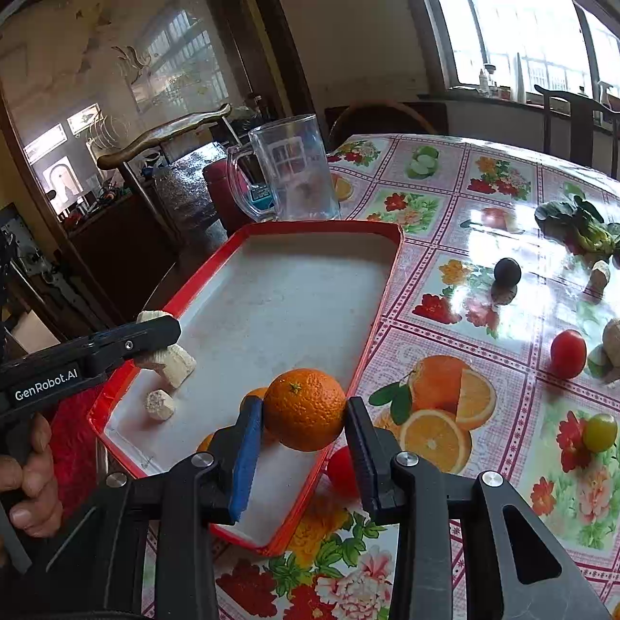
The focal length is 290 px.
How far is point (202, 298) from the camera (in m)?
0.317
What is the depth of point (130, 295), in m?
1.097
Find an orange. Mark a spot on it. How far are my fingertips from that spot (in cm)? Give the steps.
Where the fingertips would meet: at (303, 409), depth ~ 12.9 cm
Orange: at (303, 405), depth ~ 10.9 cm
Ahead = object depth - fingertip depth = 10.9 - 12.9 = -2.0 cm
Right of the fingertips ~ 0.0 cm
Down from the fingertips ~ -0.7 cm
Straight-line distance = sqrt(ahead**2 + right**2 + down**2) = sqrt((-2.0)**2 + 0.0**2 + (-0.7)**2) = 2.1 cm
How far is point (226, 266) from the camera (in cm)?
34.3
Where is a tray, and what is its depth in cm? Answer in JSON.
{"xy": [290, 295], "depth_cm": 28.4}
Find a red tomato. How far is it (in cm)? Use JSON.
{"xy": [340, 472], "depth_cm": 13.9}
